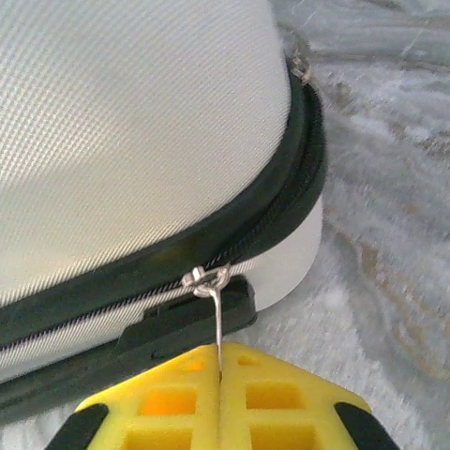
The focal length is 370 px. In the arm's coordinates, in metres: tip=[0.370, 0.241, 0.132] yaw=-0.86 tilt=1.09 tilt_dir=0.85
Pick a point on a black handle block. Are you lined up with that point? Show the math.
Black handle block: pixel (187, 323)
Where the gripper would land, going straight down: (281, 424)
Offset right in the image: about -0.016 m
Offset up in the image: about 0.019 m
Image right, in the arm's axes = (cos(yaw), sin(yaw)) = (cos(-0.86), sin(-0.86)) = (0.652, -0.758)
Image up, in the arm's axes = (-sin(yaw), cos(yaw)) = (0.758, 0.652)
Move = offset right * image right + offset up * image up = -0.016 * (0.652, -0.758) + 0.019 * (0.758, 0.652) = (0.004, 0.025) m
Target = tip + move = (0.370, 0.241) + (0.004, 0.025) = (0.374, 0.266) m
Distance to move = sqrt(0.004^2 + 0.025^2) = 0.025 m
Lined up (within 0.02 m)? 0.025 >= 0.02, so no
